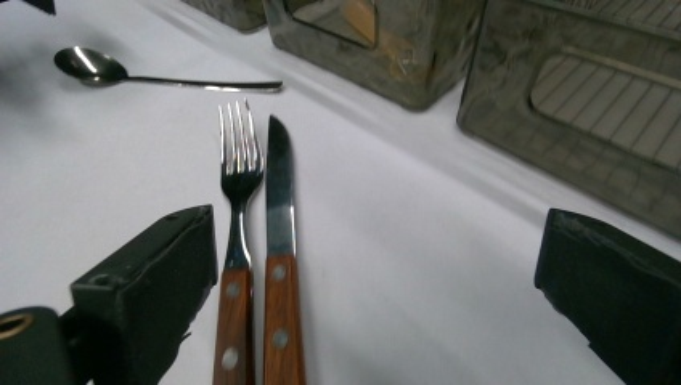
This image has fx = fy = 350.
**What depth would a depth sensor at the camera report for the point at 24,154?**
About 8.9 inches from the camera.

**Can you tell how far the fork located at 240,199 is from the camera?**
It's about 7.1 inches away.

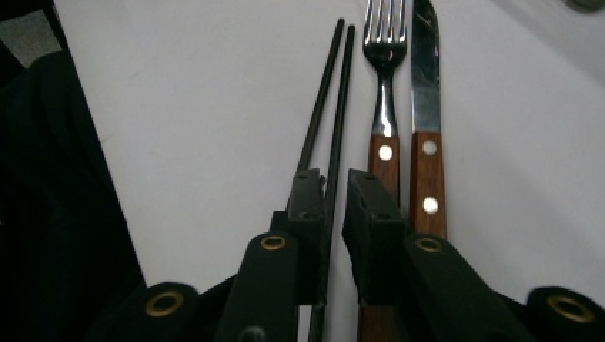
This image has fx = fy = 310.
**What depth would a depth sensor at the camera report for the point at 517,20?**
About 6.8 inches from the camera.

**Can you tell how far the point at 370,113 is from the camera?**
It's about 6.2 inches away.

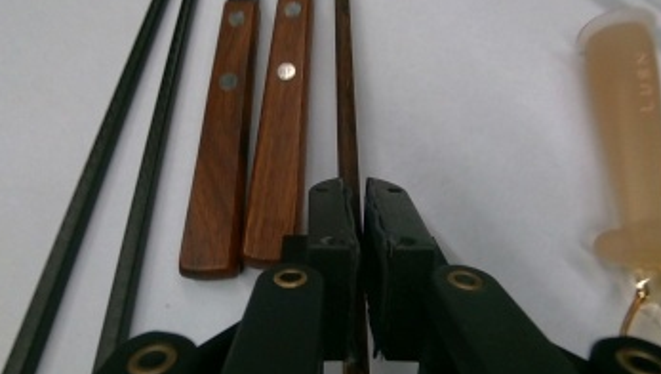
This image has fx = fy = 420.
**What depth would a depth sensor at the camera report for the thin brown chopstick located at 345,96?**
About 5.4 inches from the camera.

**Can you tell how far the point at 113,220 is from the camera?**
It's about 4.8 inches away.

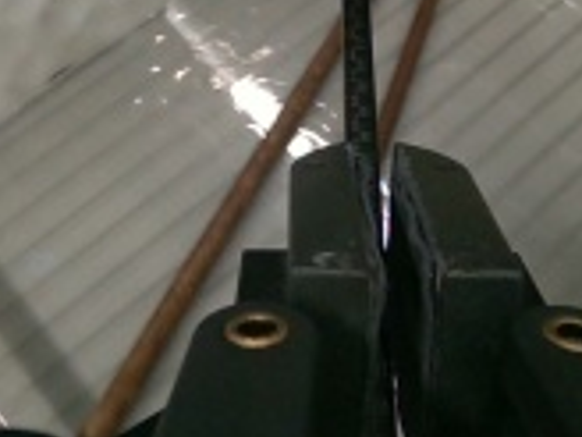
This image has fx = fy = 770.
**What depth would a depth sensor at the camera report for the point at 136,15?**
About 8.9 inches from the camera.

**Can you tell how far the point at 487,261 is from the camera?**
It's about 2.9 inches away.

